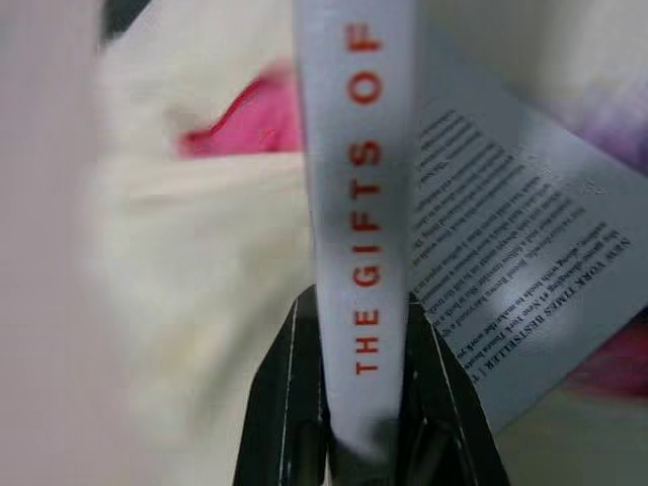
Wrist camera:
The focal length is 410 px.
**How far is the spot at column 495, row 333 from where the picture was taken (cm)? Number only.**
10.8

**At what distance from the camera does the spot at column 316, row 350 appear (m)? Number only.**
0.074

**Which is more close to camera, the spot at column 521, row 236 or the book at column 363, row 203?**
book at column 363, row 203

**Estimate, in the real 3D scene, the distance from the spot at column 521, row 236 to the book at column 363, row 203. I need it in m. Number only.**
0.078

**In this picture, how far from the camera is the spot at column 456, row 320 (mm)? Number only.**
112

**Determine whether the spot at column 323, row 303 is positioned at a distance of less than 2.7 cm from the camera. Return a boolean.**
false

